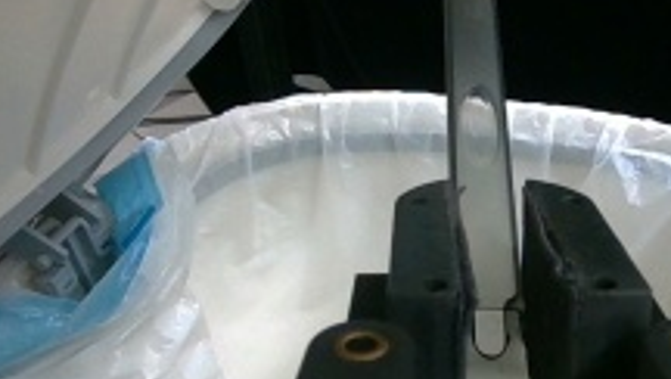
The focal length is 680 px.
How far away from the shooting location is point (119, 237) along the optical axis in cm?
18.3

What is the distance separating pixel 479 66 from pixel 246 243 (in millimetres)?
142

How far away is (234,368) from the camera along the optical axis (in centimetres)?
25.3

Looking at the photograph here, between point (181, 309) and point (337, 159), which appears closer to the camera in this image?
point (181, 309)

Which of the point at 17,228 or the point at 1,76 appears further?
the point at 17,228

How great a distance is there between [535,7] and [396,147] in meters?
0.628

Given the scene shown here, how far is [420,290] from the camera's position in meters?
0.078

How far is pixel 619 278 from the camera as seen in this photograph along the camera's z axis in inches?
2.96

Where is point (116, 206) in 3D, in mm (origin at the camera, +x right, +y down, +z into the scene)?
(-57, 5, 189)

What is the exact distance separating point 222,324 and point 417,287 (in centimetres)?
18.1

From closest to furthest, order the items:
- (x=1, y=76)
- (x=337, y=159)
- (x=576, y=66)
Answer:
(x=1, y=76) < (x=337, y=159) < (x=576, y=66)

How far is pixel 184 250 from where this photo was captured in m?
0.191

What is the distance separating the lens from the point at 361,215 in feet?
0.810

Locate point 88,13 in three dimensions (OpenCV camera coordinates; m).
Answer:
(-0.049, -0.035, 0.145)

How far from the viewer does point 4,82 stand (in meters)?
0.132

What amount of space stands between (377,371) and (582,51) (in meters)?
0.777

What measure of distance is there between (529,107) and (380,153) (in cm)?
5.3

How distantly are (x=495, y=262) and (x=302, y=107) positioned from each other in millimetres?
145

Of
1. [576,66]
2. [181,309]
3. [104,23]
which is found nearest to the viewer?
[104,23]

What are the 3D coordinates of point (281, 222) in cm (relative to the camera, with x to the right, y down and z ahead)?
(-1.8, 1.2, 24.7)

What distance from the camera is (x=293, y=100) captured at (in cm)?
23.1

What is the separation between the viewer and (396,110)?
227 mm

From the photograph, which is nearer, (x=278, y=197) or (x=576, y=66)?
(x=278, y=197)
